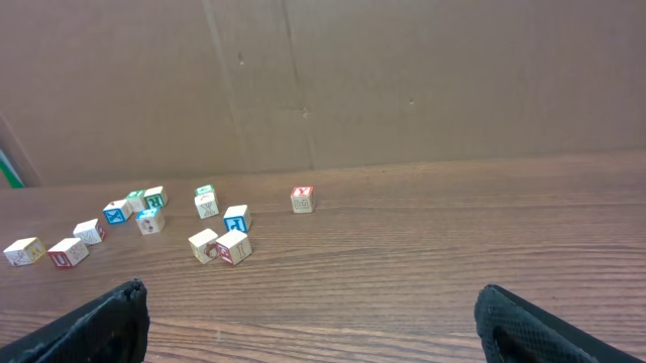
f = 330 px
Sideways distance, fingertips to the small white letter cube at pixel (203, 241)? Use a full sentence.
Lining my fingers up with the small white letter cube at pixel (203, 241) takes a sideways move of 154mm left.

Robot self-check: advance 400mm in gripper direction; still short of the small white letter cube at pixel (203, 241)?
No.

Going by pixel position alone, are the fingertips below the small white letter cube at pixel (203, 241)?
Yes.

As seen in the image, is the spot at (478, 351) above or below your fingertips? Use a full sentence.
The spot at (478, 351) appears below the fingertips in the image.

